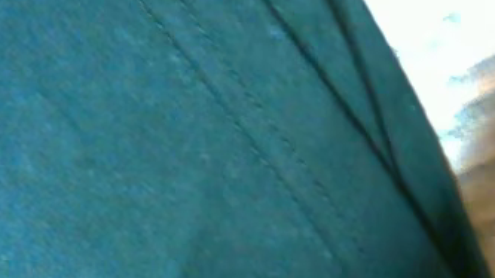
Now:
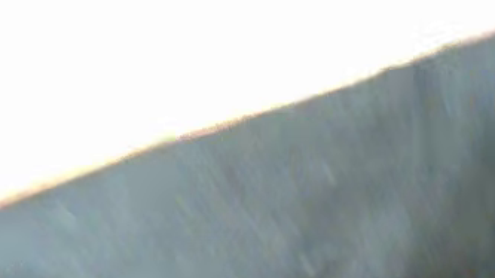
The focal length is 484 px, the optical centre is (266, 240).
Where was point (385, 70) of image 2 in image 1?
out of view
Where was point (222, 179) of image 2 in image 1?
out of view
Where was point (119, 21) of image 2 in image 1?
out of view
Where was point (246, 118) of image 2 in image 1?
out of view
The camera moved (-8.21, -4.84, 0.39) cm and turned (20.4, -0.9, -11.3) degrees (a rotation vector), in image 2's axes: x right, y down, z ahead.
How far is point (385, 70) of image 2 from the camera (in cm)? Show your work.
In image 1: out of view, so can't triangulate
Depth: about 13.9 cm
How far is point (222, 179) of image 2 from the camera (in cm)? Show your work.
In image 1: out of view, so can't triangulate
Depth: about 15.6 cm
